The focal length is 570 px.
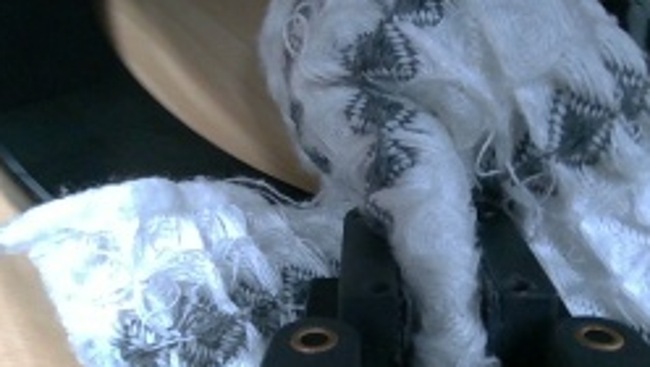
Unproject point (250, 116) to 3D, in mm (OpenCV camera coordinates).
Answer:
(-21, -19, 165)

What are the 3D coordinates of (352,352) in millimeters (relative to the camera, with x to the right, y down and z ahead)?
(3, 20, 66)

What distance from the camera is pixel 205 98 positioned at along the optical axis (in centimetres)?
16.6

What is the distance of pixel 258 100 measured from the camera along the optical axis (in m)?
0.170

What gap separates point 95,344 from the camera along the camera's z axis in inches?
3.48

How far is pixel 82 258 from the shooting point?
0.095 meters

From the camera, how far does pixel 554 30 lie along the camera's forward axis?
9.6 centimetres

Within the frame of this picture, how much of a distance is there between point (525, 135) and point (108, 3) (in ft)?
0.462

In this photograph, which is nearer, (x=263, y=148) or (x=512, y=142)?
(x=512, y=142)

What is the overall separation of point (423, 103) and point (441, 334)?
0.123ft

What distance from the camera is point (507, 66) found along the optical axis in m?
0.093

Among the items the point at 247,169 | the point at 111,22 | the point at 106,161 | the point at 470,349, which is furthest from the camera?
the point at 111,22

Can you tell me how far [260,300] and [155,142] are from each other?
6.1cm

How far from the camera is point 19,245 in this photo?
100mm

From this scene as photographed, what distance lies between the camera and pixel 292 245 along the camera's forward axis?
0.326 feet

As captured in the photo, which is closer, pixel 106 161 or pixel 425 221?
pixel 425 221

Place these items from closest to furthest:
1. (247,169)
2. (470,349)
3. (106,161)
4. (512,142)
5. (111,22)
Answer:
(470,349) → (512,142) → (106,161) → (247,169) → (111,22)

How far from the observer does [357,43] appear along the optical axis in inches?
3.80

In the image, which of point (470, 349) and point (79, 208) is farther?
point (79, 208)

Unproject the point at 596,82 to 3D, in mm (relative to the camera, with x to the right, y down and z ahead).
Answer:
(47, -18, 96)

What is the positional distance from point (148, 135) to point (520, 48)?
88mm

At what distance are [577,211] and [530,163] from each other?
1.3 cm
